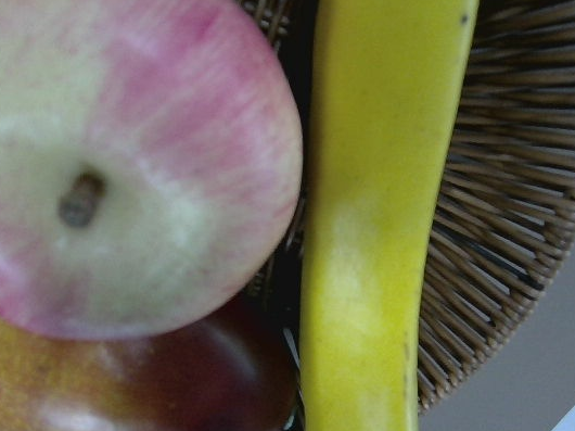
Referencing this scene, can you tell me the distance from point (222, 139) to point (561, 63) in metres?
0.098

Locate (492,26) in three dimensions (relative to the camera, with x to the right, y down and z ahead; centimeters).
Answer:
(5.7, -5.3, 13.8)

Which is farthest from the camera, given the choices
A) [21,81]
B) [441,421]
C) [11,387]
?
[441,421]

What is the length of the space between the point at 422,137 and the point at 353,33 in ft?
0.097

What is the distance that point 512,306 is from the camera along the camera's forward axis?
0.163 m

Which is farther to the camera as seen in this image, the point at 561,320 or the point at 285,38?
the point at 561,320

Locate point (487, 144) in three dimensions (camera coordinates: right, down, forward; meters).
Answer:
(0.064, -0.022, 0.158)

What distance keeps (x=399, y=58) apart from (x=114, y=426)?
112mm

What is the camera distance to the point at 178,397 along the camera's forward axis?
0.423 feet

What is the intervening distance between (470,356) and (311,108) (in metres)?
0.105

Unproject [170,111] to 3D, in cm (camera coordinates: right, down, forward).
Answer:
(-2.0, -1.8, 8.8)

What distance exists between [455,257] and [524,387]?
121 mm

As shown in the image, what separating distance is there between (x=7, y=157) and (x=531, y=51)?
13.1cm

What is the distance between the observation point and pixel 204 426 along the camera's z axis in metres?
0.132

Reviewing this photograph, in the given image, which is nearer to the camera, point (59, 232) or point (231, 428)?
point (59, 232)

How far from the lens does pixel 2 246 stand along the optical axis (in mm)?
96

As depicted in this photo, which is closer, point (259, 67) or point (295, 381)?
point (259, 67)

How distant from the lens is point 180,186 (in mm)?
94

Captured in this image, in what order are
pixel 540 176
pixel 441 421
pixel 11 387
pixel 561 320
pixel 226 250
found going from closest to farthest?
1. pixel 226 250
2. pixel 11 387
3. pixel 540 176
4. pixel 561 320
5. pixel 441 421

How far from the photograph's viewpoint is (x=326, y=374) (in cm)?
14.1

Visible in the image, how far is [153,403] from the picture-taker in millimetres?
127

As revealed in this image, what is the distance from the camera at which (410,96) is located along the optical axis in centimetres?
11.5

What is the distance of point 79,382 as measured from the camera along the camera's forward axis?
0.125 metres
